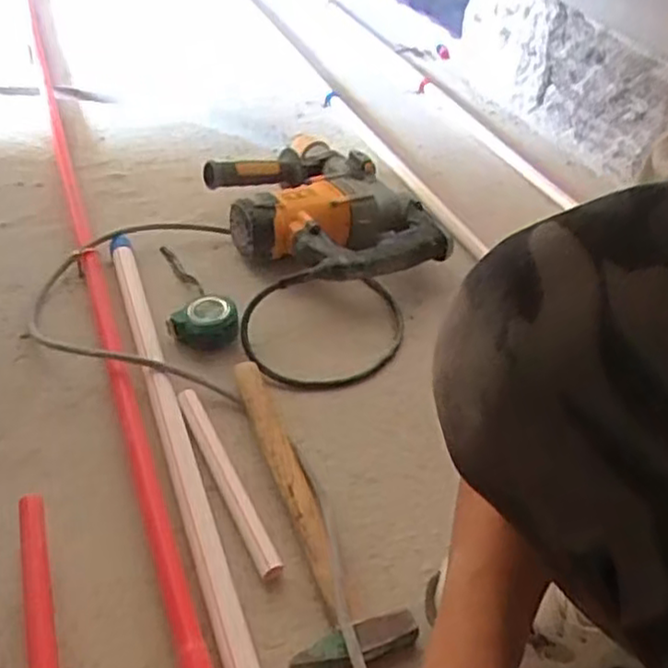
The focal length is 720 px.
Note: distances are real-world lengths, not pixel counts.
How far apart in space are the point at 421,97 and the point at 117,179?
2.067ft

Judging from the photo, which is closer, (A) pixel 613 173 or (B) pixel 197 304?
(B) pixel 197 304

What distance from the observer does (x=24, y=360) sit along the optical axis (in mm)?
766

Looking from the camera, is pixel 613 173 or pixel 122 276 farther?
pixel 613 173

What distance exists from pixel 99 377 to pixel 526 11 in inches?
42.05

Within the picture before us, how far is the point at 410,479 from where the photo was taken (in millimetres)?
697

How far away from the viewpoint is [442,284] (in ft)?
3.16

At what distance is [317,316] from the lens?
841 millimetres

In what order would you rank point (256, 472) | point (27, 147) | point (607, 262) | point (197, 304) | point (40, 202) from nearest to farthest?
point (607, 262) < point (256, 472) < point (197, 304) < point (40, 202) < point (27, 147)

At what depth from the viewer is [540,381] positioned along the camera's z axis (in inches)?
8.11

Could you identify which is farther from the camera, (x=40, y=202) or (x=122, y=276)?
(x=40, y=202)

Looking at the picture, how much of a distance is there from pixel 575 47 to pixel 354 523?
98.2 centimetres

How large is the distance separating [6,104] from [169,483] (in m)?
1.03

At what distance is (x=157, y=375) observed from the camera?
28.62 inches

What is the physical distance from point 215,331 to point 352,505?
0.24 metres

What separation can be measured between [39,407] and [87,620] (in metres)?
0.24

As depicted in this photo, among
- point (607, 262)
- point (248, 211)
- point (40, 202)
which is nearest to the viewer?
point (607, 262)

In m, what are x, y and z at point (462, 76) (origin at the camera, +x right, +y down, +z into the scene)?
(0.260, -0.524, 1.447)

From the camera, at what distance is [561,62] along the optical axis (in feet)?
4.22

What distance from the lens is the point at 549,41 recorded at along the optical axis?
4.249ft

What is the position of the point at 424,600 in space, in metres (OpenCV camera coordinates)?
(0.073, 0.217, 0.597)

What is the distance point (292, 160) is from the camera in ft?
3.42

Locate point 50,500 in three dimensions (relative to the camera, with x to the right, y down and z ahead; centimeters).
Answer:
(-25.1, 14.7, 63.5)
